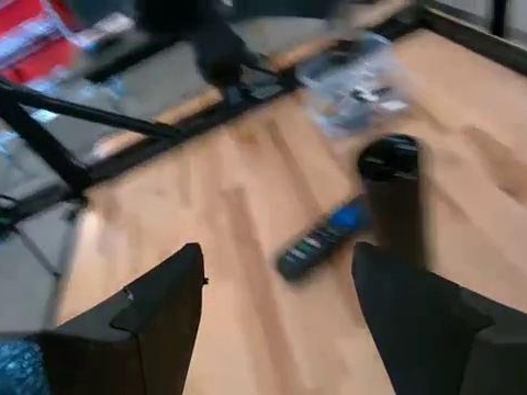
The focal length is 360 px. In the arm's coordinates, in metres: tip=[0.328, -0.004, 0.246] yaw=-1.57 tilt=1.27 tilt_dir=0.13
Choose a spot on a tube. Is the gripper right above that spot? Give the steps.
Tube: at (394, 192)
Going straight down, the gripper lands: below the picture
Error right in the picture ≈ 0.047 m
Error up in the picture ≈ 0.060 m
Picture right, in the arm's axes = (cos(yaw), sin(yaw)) = (cos(-1.57), sin(-1.57)) = (0.001, -1.000)
Picture up, in the arm's axes = (-sin(yaw), cos(yaw)) = (1.000, 0.001)
Move = error right · picture right + error up · picture up = 0.047 · (0.001, -1.000) + 0.060 · (1.000, 0.001) = (0.060, -0.047) m
New position = tip + move = (0.328, -0.004) + (0.060, -0.047) = (0.388, -0.051) m
Distance to move = √(0.060² + (-0.047)²) = 0.076 m
Lined up (within 0.02 m)? 0.076 ≥ 0.02, so no
